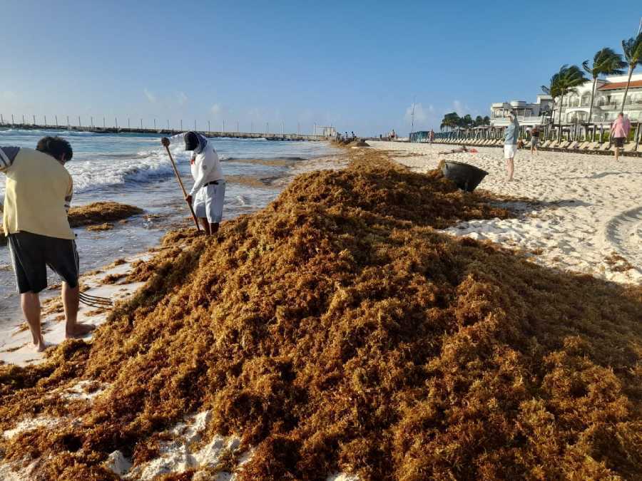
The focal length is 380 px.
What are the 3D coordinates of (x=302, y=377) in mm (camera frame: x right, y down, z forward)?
(-117, 883, 2477)

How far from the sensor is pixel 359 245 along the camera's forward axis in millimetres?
3486

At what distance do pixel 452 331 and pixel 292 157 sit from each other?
2847 cm

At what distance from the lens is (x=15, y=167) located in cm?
323

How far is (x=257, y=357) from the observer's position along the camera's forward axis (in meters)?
2.66

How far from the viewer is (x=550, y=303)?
3434 millimetres

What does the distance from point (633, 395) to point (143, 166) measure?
18818 millimetres

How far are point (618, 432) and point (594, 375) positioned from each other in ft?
1.39

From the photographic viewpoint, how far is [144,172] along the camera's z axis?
656 inches

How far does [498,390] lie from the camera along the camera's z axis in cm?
226

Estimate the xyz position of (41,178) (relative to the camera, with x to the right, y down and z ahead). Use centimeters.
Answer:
(-241, -53, 330)

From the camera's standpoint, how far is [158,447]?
2.24 meters

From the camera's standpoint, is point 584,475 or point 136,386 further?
point 136,386

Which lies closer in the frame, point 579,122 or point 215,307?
point 215,307

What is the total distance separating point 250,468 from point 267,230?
6.71 feet

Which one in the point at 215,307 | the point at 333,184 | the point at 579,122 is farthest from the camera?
the point at 579,122

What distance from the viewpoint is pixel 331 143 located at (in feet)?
210

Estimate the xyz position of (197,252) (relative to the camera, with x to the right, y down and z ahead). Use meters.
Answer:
(-1.25, 0.12, 3.89)

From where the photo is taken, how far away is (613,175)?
1178cm

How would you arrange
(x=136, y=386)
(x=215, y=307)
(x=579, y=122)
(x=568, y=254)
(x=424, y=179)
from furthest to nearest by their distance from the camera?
1. (x=579, y=122)
2. (x=424, y=179)
3. (x=568, y=254)
4. (x=215, y=307)
5. (x=136, y=386)

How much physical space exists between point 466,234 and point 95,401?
5629mm

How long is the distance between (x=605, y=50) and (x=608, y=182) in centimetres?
4217

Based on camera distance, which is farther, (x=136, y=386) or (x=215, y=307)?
(x=215, y=307)
